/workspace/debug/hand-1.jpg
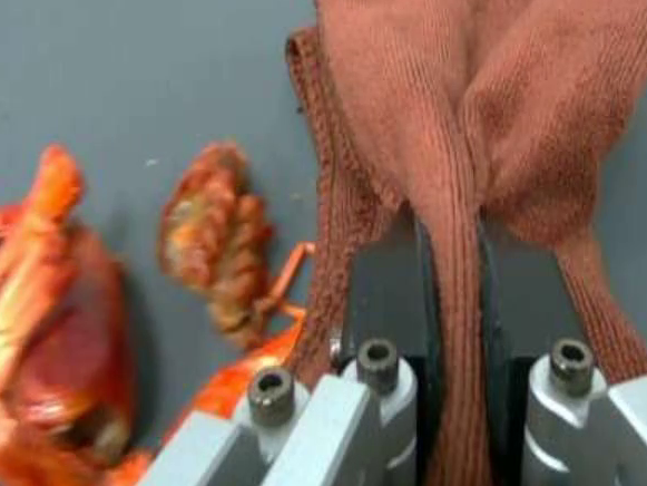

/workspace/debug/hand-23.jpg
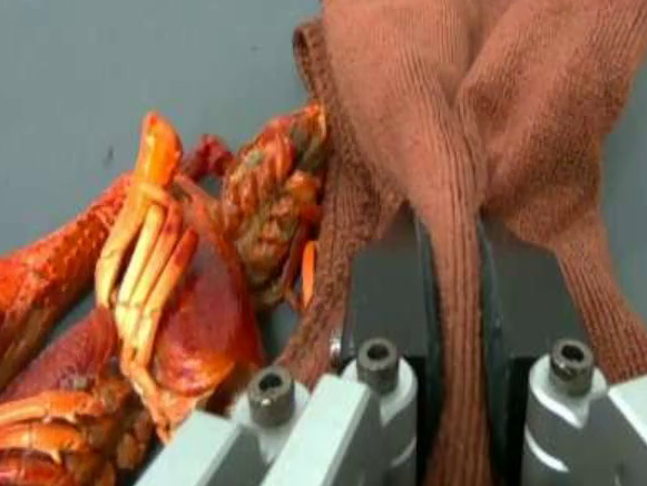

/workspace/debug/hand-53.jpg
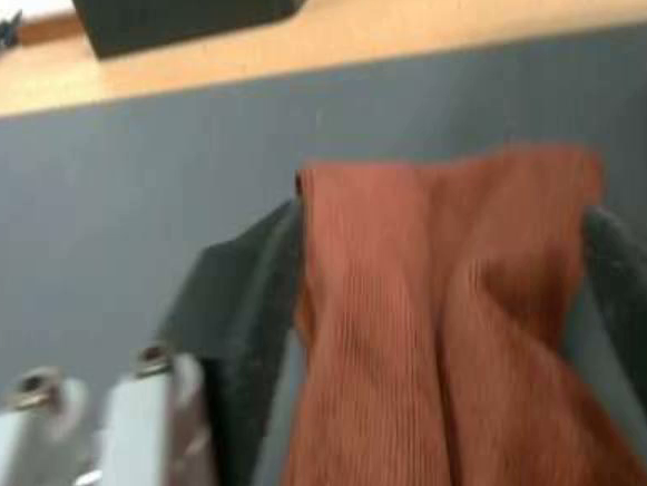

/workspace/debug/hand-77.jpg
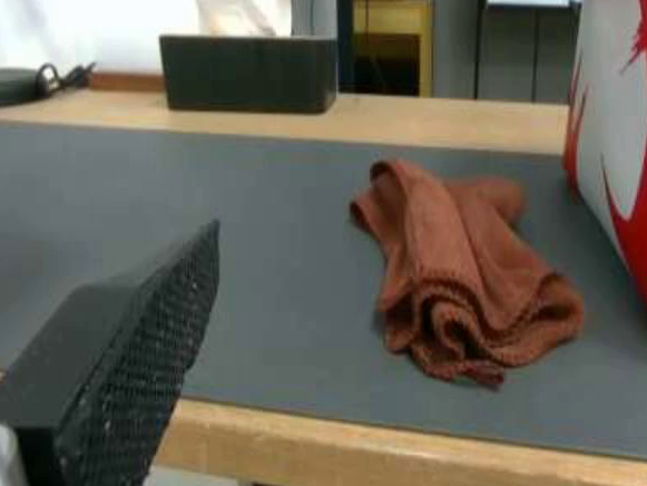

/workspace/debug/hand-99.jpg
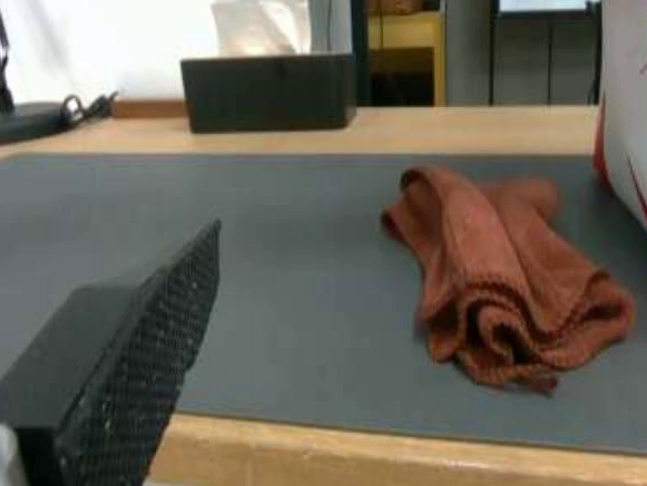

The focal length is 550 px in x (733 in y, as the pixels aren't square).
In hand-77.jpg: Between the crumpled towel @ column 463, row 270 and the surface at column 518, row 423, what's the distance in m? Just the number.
0.065
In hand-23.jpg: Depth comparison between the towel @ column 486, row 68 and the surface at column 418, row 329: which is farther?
towel @ column 486, row 68
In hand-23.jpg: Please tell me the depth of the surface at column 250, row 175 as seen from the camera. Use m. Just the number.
0.159
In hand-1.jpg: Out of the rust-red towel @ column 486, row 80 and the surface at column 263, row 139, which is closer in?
rust-red towel @ column 486, row 80
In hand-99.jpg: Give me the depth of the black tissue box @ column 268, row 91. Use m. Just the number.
0.770
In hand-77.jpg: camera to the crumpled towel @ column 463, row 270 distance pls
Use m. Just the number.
0.278
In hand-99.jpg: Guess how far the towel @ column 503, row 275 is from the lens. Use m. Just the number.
0.263
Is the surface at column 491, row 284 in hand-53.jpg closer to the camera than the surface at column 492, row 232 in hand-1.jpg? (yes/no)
no
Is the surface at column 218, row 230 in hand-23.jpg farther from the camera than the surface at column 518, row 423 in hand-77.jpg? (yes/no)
no
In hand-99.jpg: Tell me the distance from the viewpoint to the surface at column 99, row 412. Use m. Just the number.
0.083
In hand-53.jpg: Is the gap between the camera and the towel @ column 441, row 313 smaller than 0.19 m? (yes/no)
yes
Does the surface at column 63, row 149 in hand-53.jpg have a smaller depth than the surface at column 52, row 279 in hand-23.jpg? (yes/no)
no
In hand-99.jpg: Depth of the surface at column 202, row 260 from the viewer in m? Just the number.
0.119
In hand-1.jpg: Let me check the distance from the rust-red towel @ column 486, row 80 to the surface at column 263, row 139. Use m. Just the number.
0.075
